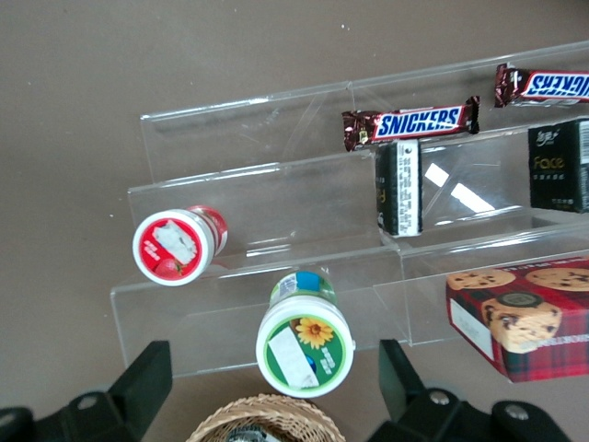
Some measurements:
**Question:** Estimate the real-world distance between the cookie box located at (516, 312) and the green gum located at (304, 336).
A: 55 millimeters B: 120 millimeters C: 25 millimeters
**Answer:** B: 120 millimeters

**Question:** how far is it point (22, 77) to point (262, 333)
A: 249 millimeters B: 748 millimeters C: 431 millimeters
**Answer:** C: 431 millimeters

**Question:** how far away is the green gum located at (304, 336) from the camera in this shot
A: 338 millimeters B: 192 millimeters C: 595 millimeters
**Answer:** B: 192 millimeters

**Question:** For this image, determine the depth of point (289, 100).
A: 408 millimeters B: 152 millimeters C: 92 millimeters D: 249 millimeters
**Answer:** A: 408 millimeters

**Question:** Now find how far point (289, 100) is from point (281, 210).
A: 61 millimeters B: 127 millimeters
**Answer:** B: 127 millimeters

